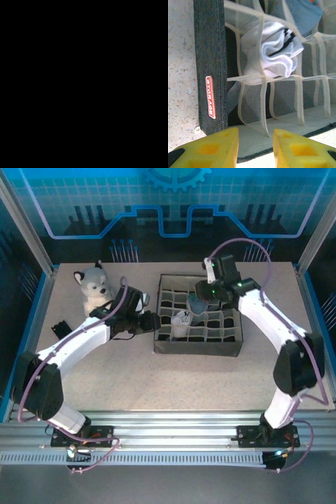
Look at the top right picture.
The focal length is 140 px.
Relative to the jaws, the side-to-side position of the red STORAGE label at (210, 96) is 5 centimetres left.
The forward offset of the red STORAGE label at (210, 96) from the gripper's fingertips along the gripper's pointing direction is 6 centimetres.
